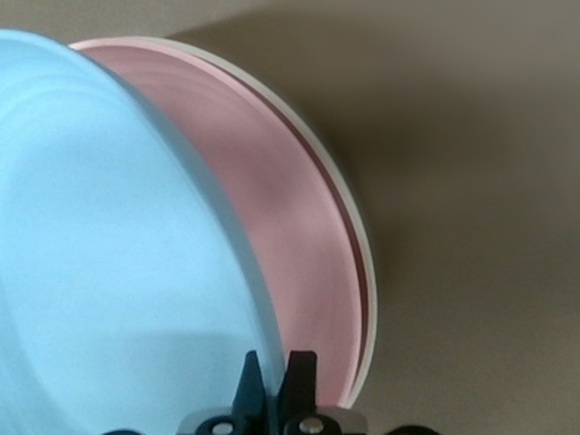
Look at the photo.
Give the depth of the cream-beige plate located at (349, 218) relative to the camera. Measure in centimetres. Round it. ~20 centimetres
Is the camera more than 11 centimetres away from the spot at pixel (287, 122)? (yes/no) yes
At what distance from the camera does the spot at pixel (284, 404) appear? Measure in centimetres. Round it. ~13 centimetres
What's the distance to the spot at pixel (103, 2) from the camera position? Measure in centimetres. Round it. ~25 centimetres
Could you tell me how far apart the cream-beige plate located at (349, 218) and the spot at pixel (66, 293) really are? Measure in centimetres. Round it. ~11 centimetres
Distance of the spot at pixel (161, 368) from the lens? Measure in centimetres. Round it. ~21 centimetres
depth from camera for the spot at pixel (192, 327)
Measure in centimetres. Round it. ~20 centimetres
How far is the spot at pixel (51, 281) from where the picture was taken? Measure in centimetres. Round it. ~23 centimetres
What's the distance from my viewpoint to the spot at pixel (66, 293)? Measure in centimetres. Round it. ~22 centimetres
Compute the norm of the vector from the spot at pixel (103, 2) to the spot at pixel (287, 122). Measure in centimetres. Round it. ~11 centimetres
